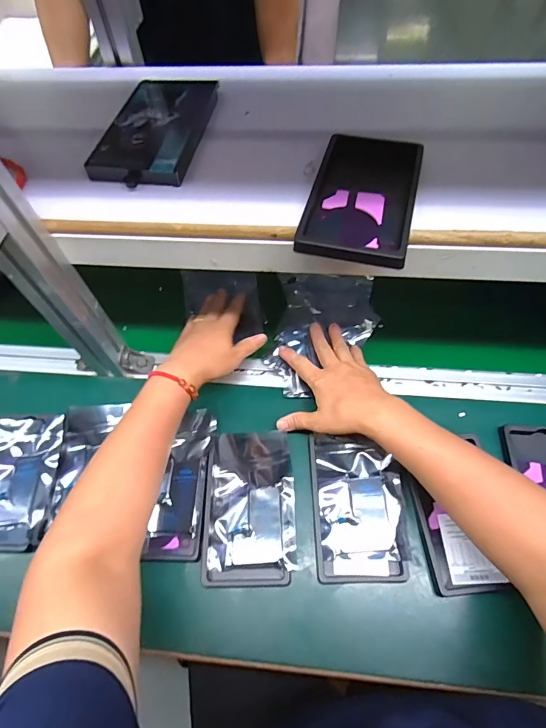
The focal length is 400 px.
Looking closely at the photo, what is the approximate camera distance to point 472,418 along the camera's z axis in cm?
48.6

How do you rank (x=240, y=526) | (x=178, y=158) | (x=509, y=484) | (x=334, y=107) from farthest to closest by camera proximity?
(x=334, y=107)
(x=240, y=526)
(x=178, y=158)
(x=509, y=484)

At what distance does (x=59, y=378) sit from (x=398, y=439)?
0.45 m

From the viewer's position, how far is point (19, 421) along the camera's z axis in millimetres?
512

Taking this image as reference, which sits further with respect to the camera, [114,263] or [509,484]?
[114,263]

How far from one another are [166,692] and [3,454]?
0.36 metres

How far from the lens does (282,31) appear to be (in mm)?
736

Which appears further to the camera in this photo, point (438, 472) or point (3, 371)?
point (3, 371)

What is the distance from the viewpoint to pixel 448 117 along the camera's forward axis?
471 mm

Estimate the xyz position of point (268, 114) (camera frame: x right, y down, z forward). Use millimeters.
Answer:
(-5, -294, 467)

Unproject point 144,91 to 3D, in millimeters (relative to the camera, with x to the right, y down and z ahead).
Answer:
(-148, -313, 454)

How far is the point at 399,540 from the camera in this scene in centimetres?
41.8

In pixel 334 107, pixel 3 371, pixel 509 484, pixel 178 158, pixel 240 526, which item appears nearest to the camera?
pixel 509 484

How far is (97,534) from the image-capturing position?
32.3 centimetres

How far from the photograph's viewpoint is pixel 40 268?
14.77 inches

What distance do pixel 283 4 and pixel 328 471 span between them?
80.9 centimetres

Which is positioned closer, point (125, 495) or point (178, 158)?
point (125, 495)

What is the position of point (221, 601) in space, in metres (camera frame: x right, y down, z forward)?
(-0.053, 0.244, 0.407)

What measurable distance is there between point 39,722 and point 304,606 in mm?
247

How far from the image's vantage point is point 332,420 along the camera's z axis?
1.425 ft

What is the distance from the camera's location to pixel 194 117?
43.4cm

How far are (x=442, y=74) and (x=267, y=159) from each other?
238mm

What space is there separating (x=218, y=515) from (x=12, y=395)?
0.33 m
